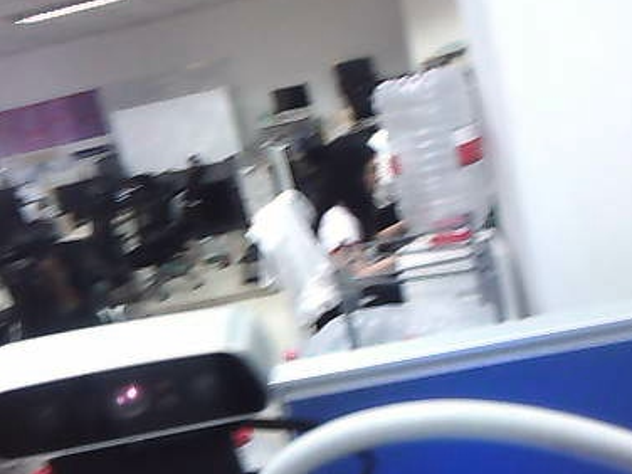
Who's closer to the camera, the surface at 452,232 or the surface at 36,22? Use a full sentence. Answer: Of the surface at 36,22 and the surface at 452,232, the one nearer the lens is the surface at 452,232.
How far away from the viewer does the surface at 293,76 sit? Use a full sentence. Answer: The distance from the camera to the surface at 293,76 is 5.98 metres.
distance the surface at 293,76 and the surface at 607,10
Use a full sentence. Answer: The Euclidean distance from the surface at 293,76 to the surface at 607,10 measures 4.63 metres.
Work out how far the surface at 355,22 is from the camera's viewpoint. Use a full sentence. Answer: The camera sees the surface at 355,22 at a depth of 5.90 metres.
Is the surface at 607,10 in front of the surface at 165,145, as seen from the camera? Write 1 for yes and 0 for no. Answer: 1
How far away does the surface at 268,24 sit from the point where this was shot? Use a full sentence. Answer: As far as I can tell, the surface at 268,24 is 5.92 metres from the camera.
